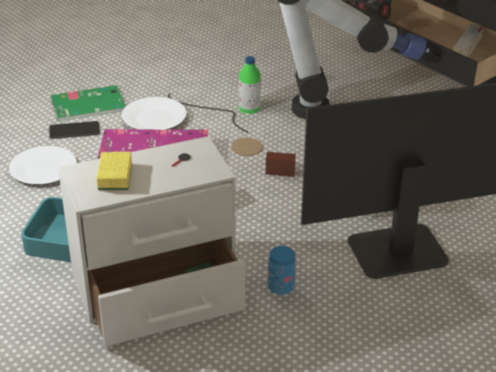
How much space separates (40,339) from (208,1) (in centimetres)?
179.1

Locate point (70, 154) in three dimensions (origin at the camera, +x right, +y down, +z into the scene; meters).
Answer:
(-0.502, -0.089, 2.663)

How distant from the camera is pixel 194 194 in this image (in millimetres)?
2035

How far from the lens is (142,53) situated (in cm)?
319.0

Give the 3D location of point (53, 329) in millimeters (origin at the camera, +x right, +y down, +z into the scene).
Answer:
(-440, 326, 2128)

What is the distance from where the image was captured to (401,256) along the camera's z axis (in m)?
2.33

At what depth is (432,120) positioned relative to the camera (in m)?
2.14

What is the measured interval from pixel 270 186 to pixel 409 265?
475 millimetres

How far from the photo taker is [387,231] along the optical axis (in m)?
2.41

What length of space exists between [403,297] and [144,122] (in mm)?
1021

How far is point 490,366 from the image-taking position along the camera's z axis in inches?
80.52

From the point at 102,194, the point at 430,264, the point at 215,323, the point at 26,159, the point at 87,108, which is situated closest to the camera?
the point at 102,194

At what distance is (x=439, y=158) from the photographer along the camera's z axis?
220.8 cm

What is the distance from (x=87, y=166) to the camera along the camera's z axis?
2094 millimetres

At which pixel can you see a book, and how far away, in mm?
(87, 102), 2905 mm

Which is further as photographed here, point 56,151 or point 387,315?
point 56,151

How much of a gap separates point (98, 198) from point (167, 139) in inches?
27.09
